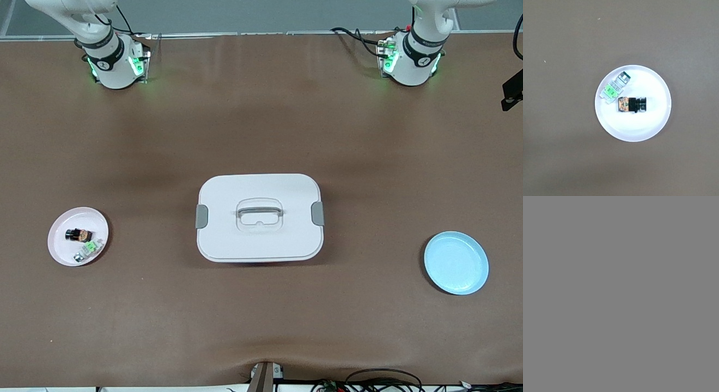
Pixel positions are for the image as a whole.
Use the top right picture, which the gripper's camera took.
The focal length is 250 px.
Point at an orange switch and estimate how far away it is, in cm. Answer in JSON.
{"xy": [632, 105], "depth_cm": 59.1}
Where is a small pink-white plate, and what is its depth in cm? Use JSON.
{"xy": [633, 129], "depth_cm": 62.5}
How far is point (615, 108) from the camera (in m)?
0.62
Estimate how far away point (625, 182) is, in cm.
64.6
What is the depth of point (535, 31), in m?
0.60
